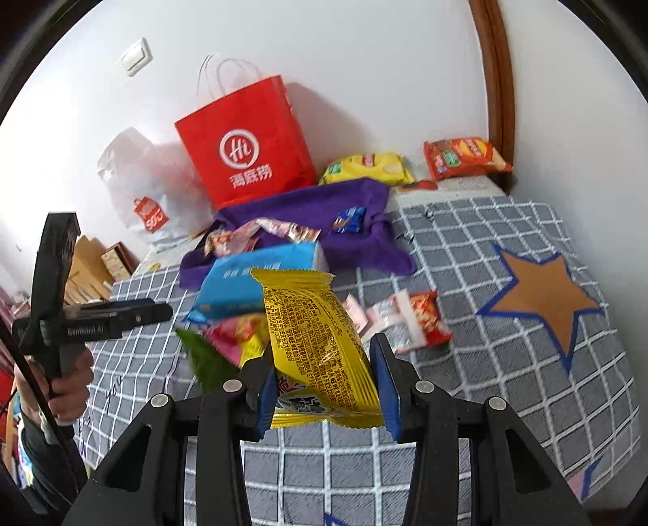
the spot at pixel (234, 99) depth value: 35 centimeters
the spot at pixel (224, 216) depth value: 50 centimeters
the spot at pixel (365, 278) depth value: 31 centimeters
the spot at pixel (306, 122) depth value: 48 centimeters
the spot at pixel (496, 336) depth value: 20 centimeters
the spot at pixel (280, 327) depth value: 10 centimeters
